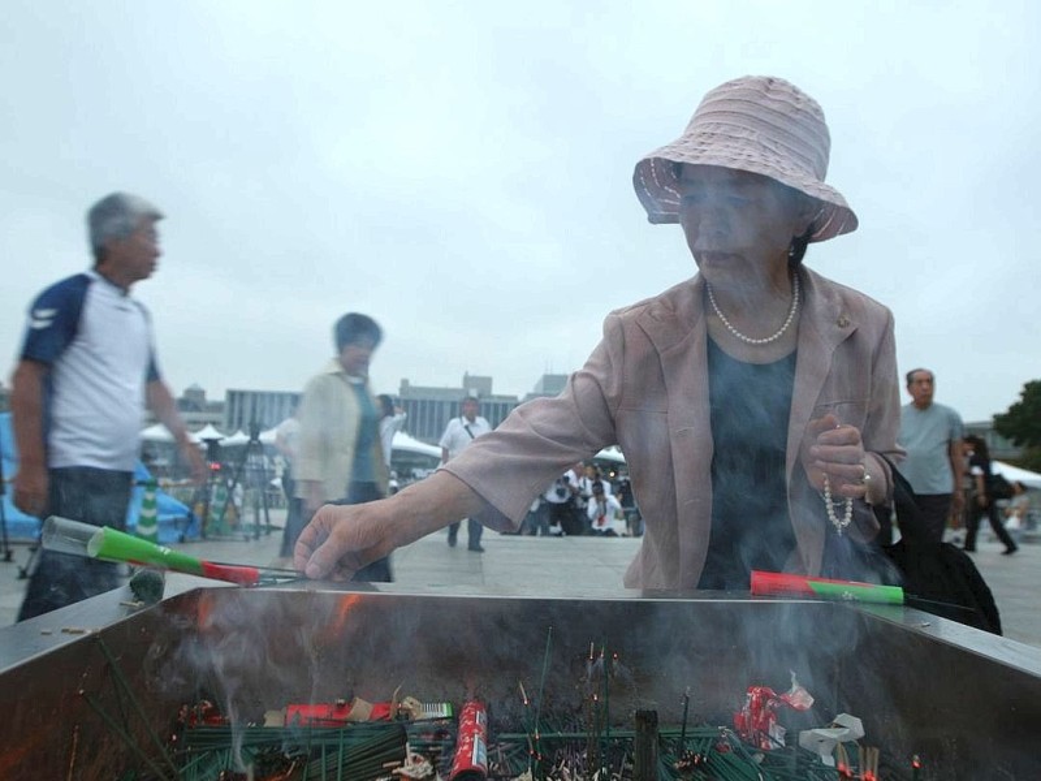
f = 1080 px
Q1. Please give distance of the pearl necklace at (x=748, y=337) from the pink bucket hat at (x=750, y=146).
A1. 28 cm.

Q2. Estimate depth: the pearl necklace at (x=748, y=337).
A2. 153 cm.

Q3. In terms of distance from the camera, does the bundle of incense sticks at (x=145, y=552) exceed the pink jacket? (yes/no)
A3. No.

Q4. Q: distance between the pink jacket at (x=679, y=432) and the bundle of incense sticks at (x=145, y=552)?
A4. 70 cm.

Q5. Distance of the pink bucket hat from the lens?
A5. 139 cm.

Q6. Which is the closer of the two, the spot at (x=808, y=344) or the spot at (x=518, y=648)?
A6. The spot at (x=518, y=648).

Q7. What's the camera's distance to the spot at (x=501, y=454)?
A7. 143 cm.

